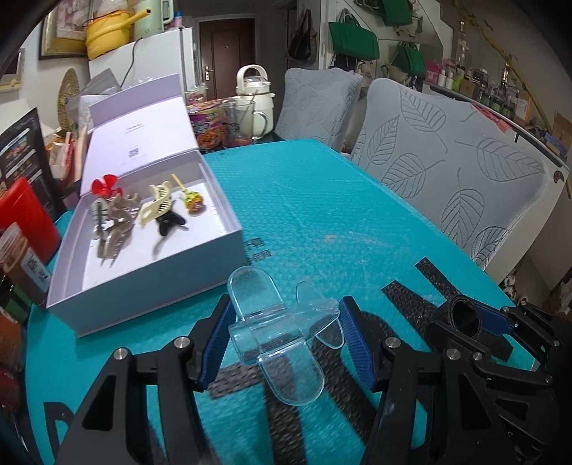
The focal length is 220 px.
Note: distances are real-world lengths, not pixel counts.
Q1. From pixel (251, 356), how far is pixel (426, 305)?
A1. Roughly 19.3 cm.

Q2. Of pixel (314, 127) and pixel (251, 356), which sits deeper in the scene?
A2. Pixel (314, 127).

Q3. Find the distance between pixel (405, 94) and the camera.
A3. Roughly 35.8 cm.

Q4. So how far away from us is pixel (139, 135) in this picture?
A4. Roughly 30.4 cm.

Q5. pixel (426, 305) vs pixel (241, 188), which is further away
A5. Pixel (241, 188).

